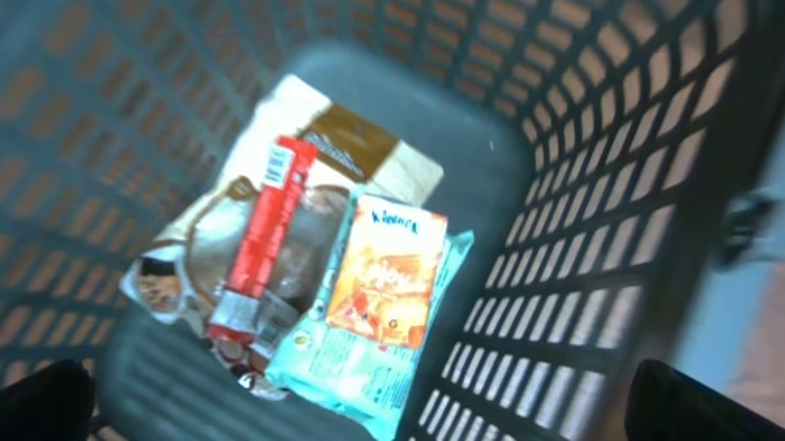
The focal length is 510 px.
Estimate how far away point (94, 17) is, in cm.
23.8
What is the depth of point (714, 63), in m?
0.216
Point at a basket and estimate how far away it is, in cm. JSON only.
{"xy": [575, 58], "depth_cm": 32.0}
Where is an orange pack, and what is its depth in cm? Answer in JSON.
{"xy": [382, 295], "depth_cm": 27.1}
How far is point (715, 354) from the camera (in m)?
0.153
